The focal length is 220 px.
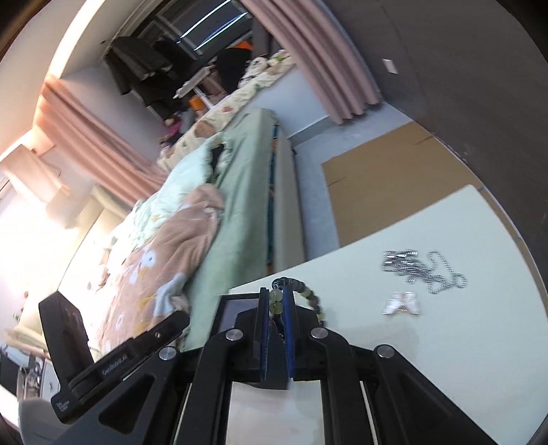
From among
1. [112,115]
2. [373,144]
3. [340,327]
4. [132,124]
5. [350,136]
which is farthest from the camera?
[132,124]

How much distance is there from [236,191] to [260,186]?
10.5 cm

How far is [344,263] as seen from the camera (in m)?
0.284

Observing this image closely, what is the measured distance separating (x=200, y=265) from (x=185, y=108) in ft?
8.142

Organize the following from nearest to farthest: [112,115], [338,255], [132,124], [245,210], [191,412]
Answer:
[191,412]
[338,255]
[245,210]
[112,115]
[132,124]

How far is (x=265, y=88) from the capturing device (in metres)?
1.398

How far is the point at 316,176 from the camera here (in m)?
1.287

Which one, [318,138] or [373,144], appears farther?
[318,138]

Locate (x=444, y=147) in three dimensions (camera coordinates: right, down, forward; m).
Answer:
(0.831, -0.384, 0.772)

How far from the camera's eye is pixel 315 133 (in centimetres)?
162.7

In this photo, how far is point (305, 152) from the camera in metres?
1.556

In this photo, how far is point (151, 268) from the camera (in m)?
0.519

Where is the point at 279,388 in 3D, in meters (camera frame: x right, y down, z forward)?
(0.007, 0.200, 0.206)

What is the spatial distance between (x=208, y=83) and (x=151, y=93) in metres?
0.641

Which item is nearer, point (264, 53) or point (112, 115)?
point (264, 53)

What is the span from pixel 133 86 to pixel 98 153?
72.7cm

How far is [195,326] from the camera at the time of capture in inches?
15.28

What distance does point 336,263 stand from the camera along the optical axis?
292 millimetres

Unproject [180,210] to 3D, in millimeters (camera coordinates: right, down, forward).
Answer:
(-290, -39, 632)

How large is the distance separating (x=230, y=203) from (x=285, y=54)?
4.250 ft

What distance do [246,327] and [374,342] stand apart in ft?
0.605

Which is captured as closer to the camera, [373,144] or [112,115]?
[373,144]

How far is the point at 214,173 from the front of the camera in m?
0.885
